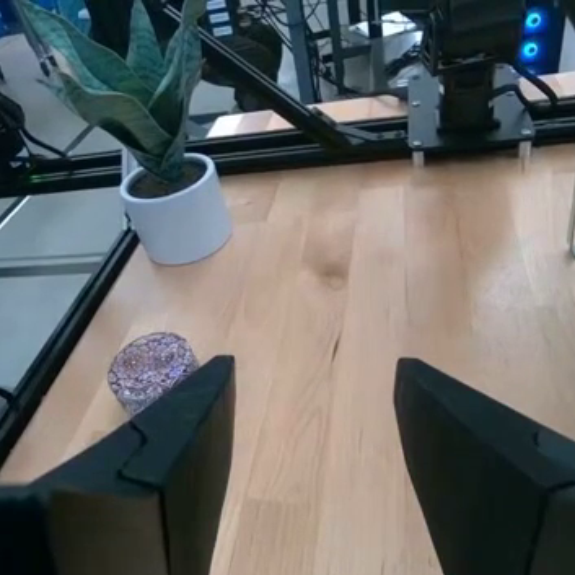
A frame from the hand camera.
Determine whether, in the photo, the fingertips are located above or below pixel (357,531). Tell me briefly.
The fingertips appear above pixel (357,531) in the photo.

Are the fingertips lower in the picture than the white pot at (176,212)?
Yes.

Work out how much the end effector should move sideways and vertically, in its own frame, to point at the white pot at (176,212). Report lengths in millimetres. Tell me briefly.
Go 98 mm left and 50 mm down.

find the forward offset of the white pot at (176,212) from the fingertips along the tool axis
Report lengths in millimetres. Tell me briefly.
The white pot is 388 mm ahead.

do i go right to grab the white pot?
no

